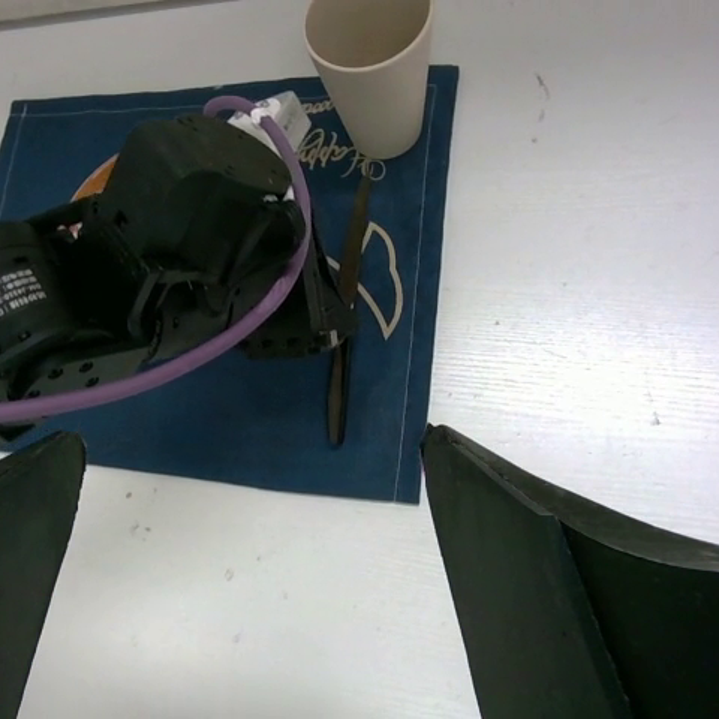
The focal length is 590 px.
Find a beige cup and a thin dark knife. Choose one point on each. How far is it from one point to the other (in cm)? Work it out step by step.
Beige cup: pixel (367, 45), depth ≈ 44.0 cm
Thin dark knife: pixel (337, 400), depth ≈ 45.3 cm
Gap in the image plane ≈ 26.7 cm
Depth gap = 45.3 − 44.0 = 1.3 cm
Total distance = √(gap in the image plane² + depth gap²) = √(26.7² + 1.3²) = 26.7 cm
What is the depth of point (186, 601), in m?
0.458
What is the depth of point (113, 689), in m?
0.458
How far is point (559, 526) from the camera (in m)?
0.082
